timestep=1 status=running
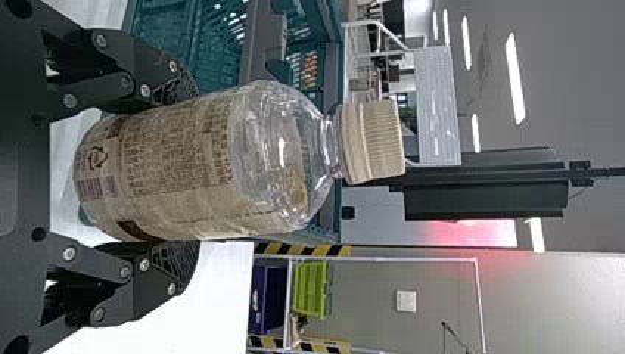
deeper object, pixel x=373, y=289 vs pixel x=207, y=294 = Pixel x=373, y=289
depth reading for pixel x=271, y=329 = 1.93 meters
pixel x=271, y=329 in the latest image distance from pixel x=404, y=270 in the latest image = 0.94 meters
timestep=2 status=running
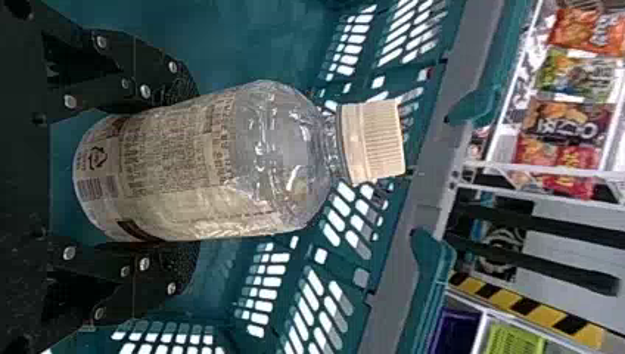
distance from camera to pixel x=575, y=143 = 1.01 meters
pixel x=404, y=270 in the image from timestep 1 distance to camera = 2.16 meters
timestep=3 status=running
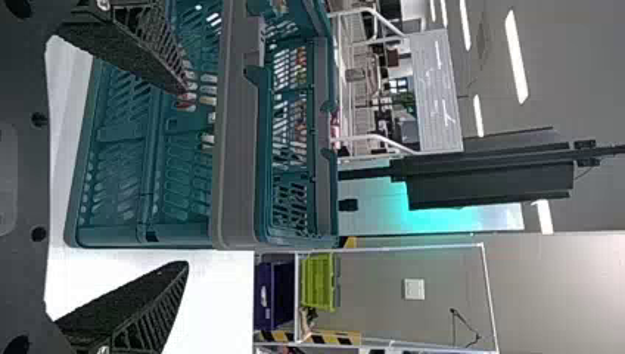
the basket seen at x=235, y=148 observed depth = 0.31 meters
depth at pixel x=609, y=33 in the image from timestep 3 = 2.58 meters
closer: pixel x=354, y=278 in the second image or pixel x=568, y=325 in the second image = Pixel x=354, y=278 in the second image
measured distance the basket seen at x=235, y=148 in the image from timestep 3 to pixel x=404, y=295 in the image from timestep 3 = 2.07 meters
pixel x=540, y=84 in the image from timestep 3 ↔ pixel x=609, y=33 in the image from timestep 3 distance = 1.15 meters
